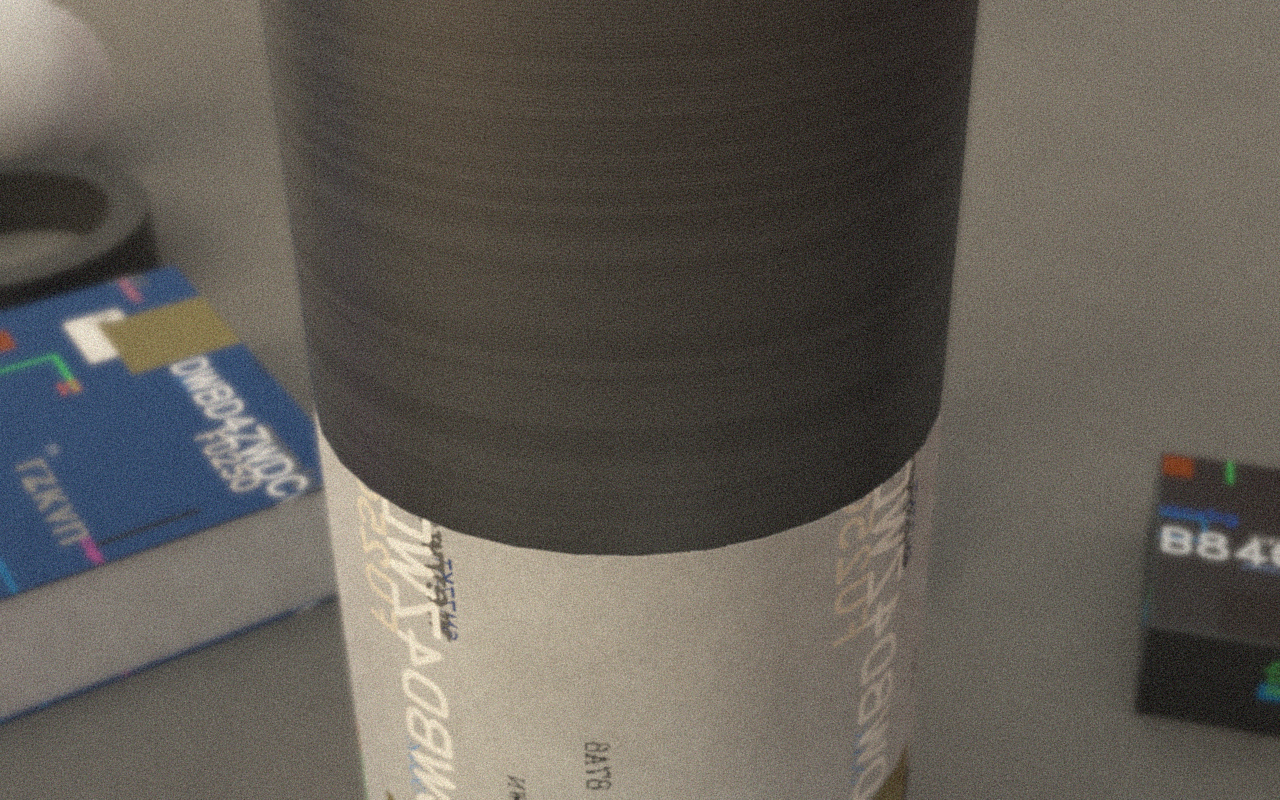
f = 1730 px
From the viewpoint, the point at [1156, 369] is farther than the point at [215, 437] by approximately 8.9 centimeters.
From the viewpoint, the point at [22, 281] is farther than the point at [502, 409] by approximately 34.8 centimeters.
From the viewpoint, the point at [1, 299] is farther than the point at [335, 608] by approximately 10.3 centimeters.
The image puts the point at [1177, 433] at a depth of 50.7 centimeters.
Measured point to point, the point at [1177, 433] and the point at [335, 608] are 24.8 centimeters apart.
The straight-line distance between the point at [1156, 369] and the point at [1, 299] is 36.4 centimeters.
The distance separating the point at [22, 281] and the point at [502, 409] is roughly 39.4 centimeters.
